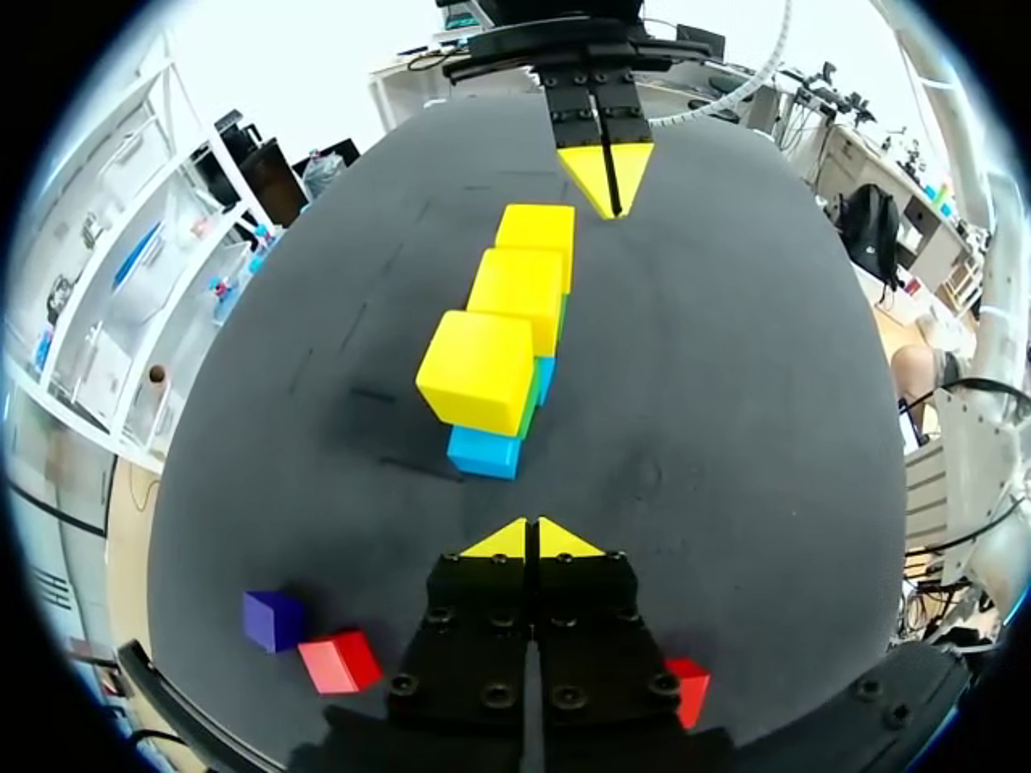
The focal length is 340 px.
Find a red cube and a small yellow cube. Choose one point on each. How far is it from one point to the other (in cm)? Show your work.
Red cube: at (682, 667), depth ≈ 11.4 cm
Small yellow cube: at (517, 282), depth ≈ 11.4 cm
Difference across the image ≈ 19.1 cm
Depth difference = 11.4 - 11.4 = 0.0 cm
Straight-line distance = √(difference across the image² + depth difference²) = √(19.1² + 0.0²) = 19.1 cm
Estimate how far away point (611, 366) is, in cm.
19.8
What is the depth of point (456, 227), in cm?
26.7
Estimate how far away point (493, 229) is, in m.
0.261
